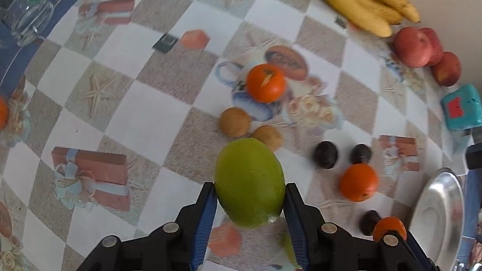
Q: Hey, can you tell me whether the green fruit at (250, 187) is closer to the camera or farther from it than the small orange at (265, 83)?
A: Closer
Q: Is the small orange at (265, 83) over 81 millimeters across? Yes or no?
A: No
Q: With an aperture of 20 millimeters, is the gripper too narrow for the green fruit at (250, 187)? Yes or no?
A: Yes
